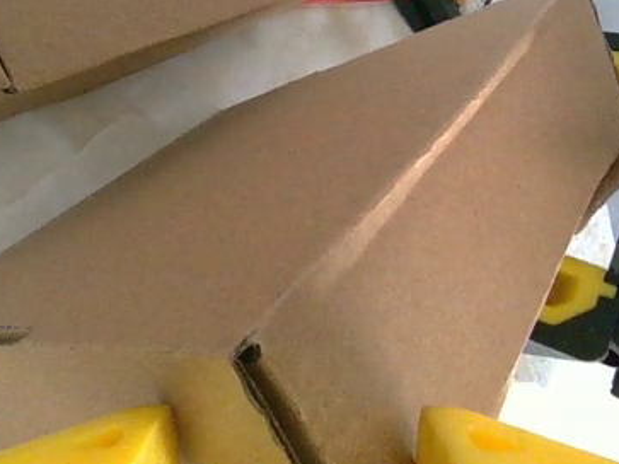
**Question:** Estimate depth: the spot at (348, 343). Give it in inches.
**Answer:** 3.6 in.

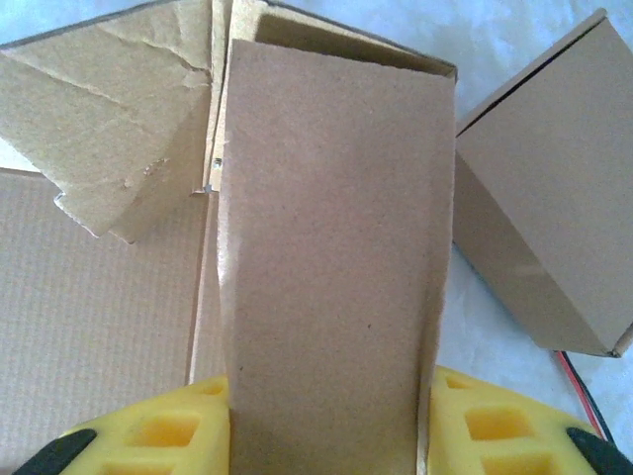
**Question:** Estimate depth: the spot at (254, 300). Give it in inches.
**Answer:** 2.9 in.

